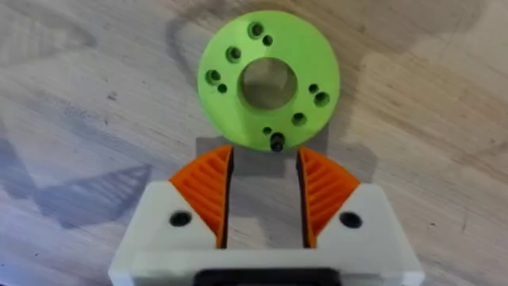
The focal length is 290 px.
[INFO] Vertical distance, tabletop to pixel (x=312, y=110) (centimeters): 1.6
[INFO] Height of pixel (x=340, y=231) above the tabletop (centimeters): 12.6
